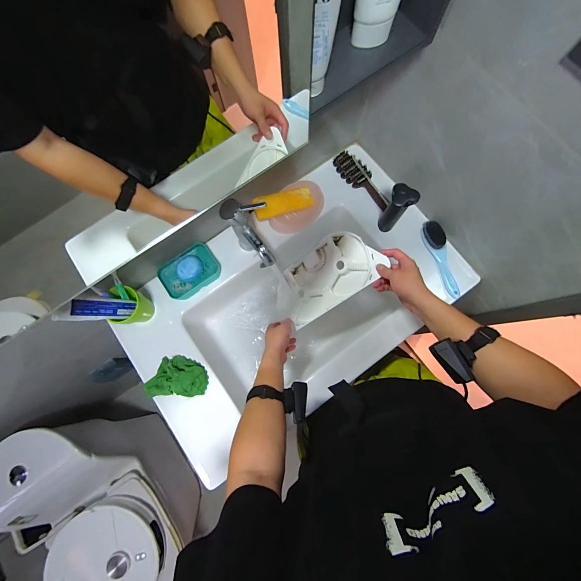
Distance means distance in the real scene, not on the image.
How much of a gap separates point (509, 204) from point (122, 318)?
0.792 metres

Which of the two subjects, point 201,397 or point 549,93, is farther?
point 201,397

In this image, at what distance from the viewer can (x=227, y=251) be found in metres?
0.726

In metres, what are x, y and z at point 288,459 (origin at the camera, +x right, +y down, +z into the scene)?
(-0.003, 0.325, 0.555)

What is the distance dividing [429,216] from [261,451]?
63.8cm

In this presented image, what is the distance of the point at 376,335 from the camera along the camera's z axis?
678 millimetres

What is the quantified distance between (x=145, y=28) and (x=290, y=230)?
48.2 centimetres

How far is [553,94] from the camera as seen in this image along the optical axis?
37.4 cm

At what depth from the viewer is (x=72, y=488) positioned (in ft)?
3.089

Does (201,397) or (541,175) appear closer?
(541,175)

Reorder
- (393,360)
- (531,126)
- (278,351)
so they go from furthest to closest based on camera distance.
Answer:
(393,360), (278,351), (531,126)

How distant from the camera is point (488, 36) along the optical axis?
1.287 ft

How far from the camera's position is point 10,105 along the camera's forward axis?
0.472 meters

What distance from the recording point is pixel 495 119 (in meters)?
0.454

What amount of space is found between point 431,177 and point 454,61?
21.5 centimetres

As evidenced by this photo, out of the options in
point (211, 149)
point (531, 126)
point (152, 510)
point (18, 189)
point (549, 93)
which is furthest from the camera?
point (18, 189)

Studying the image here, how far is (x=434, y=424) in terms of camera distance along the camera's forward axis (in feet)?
1.353

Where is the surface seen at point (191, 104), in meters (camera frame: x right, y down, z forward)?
(-0.241, -0.452, 0.700)

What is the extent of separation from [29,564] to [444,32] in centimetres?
211.8

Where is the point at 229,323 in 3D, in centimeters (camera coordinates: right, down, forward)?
(-16.8, 9.1, 79.3)

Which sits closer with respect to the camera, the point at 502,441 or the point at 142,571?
the point at 502,441

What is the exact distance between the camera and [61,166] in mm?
527

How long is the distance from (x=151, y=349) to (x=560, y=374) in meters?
0.749
